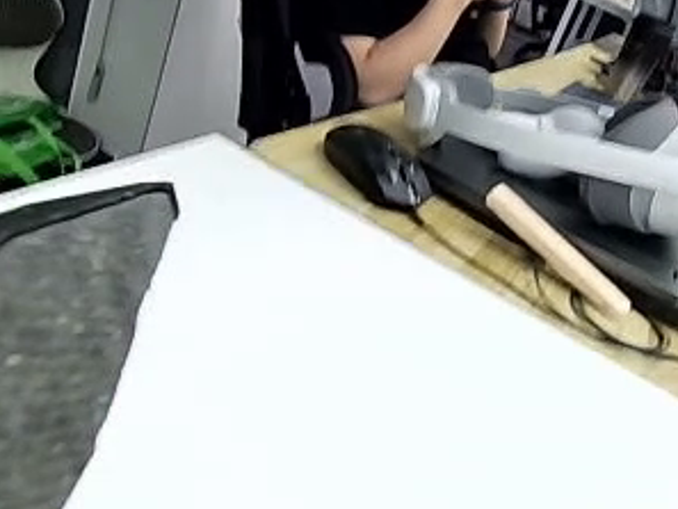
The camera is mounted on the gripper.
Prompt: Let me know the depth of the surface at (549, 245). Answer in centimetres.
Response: It's 48.7 cm away.

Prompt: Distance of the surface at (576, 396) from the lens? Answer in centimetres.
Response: It's roughly 37.6 cm from the lens.

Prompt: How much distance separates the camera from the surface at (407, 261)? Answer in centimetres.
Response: Approximately 44.7 cm.

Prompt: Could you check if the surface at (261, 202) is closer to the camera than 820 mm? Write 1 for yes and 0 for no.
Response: 1

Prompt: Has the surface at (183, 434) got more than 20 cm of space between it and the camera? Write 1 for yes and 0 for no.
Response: 1

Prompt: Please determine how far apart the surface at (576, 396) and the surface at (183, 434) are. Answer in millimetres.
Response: About 207 mm.

